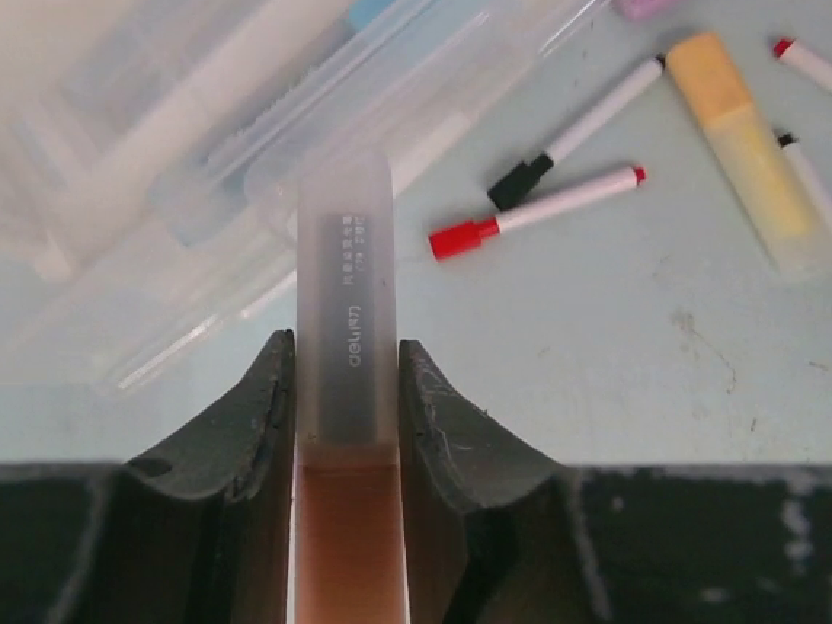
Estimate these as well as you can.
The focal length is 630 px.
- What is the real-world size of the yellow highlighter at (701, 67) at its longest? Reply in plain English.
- Best guess, 11.8 cm.
